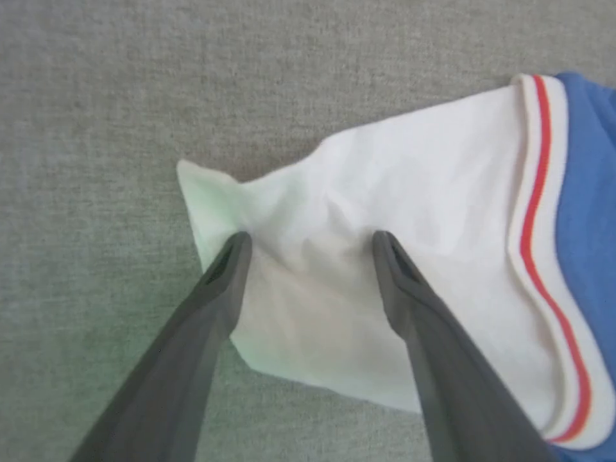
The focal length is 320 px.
[request] Distance between the spot at pixel (x=45, y=231) and the spot at pixel (x=43, y=85) please
A. 3.5 cm
B. 1.8 cm
[reply] A
[request] Tell me the distance from the viewpoint to the spot at pixel (x=81, y=65).
A. 3.7 cm
B. 7.2 cm
[reply] B
[request] In this picture, how far from the camera is the spot at pixel (x=26, y=151)?
A. 7.1 cm
B. 13.7 cm
[reply] A
[request] Let me check the distance from the spot at pixel (x=81, y=65) to the spot at pixel (x=64, y=102).
[reply] 1.0 cm
[request] Tell me how far into the scene the spot at pixel (x=45, y=231) sits, measured from the camera.
A. 16.3 cm
B. 7.5 cm
[reply] B
[request] How far is the spot at pixel (x=26, y=151) located from the spot at pixel (x=135, y=355)?
A. 10.6 cm
B. 3.2 cm
C. 5.8 cm
[reply] C
[request] Please tell me the depth of the spot at pixel (x=135, y=355) as seen from the camera.
A. 8.5 cm
B. 5.0 cm
[reply] A
[request] Looking at this photo, what's the depth of the spot at pixel (x=64, y=102)?
A. 7.3 cm
B. 60.6 cm
C. 14.7 cm
D. 29.9 cm
[reply] A
